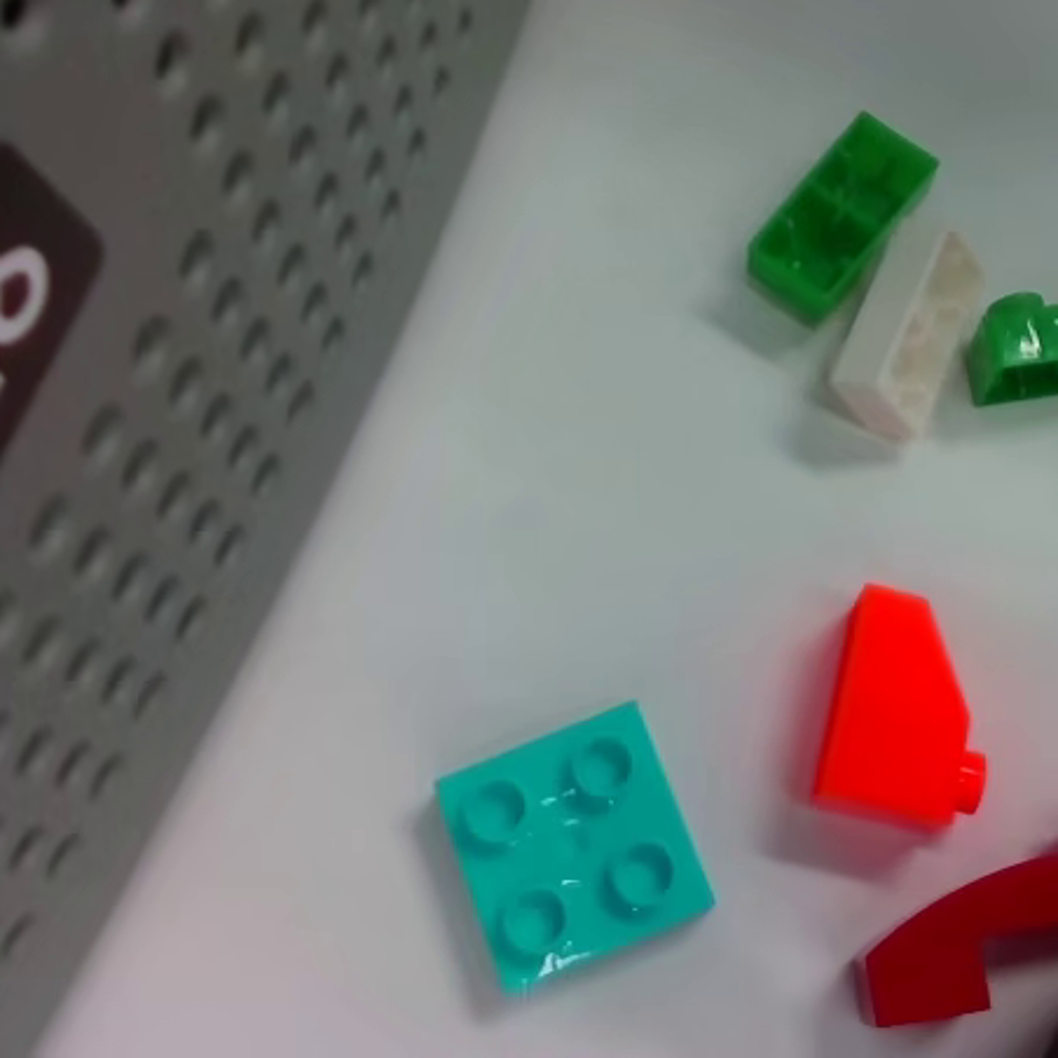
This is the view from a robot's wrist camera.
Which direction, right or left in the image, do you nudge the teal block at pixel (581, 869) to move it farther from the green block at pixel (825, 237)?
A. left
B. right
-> A. left
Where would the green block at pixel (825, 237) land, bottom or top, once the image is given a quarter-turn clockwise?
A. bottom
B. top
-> A. bottom
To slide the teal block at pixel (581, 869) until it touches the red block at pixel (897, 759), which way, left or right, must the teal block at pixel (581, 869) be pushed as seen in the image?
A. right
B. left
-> A. right
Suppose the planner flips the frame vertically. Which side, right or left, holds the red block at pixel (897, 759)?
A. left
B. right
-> B. right
